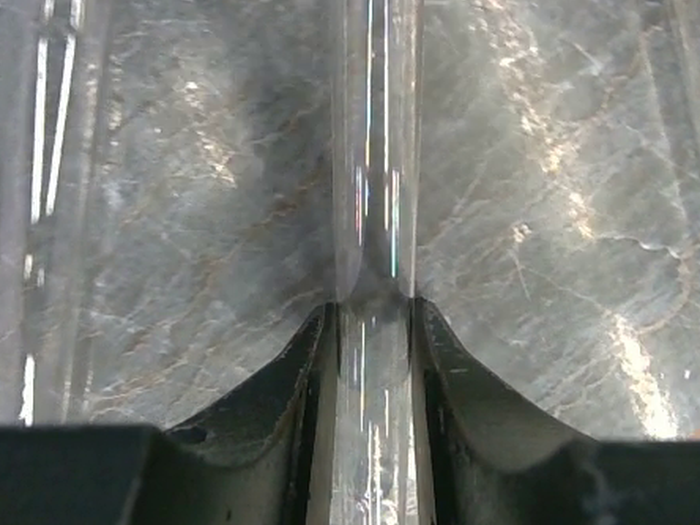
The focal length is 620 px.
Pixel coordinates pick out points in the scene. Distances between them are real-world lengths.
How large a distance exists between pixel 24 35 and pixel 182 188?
42 millimetres

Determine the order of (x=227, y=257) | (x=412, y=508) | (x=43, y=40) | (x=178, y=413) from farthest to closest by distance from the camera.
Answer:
(x=412, y=508) > (x=227, y=257) > (x=43, y=40) > (x=178, y=413)

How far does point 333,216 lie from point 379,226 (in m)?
0.011

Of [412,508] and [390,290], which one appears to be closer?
[390,290]

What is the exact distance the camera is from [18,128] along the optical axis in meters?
0.131

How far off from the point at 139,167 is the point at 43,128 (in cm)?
2.1

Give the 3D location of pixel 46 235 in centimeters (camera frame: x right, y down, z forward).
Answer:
(-6.8, -0.6, 14.1)

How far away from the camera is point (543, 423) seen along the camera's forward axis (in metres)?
0.082

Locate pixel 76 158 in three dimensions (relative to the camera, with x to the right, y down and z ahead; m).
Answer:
(-0.058, -0.022, 0.134)

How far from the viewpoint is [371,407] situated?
0.525 feet

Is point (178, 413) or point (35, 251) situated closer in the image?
point (178, 413)

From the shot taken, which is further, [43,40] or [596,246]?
[596,246]

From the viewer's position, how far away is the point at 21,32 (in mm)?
123

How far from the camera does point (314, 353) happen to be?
124 mm

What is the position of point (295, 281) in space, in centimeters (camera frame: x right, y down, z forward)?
(-1.3, 0.4, 14.8)

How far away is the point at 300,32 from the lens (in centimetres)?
12.5

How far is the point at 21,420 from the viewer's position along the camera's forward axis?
161 millimetres

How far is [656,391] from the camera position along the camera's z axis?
0.546ft

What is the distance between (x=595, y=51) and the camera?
0.421 ft

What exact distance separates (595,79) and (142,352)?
123 mm

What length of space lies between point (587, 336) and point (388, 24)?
9.3 centimetres

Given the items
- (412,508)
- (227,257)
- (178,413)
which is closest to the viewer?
(178,413)

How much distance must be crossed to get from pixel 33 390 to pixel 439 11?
132 millimetres
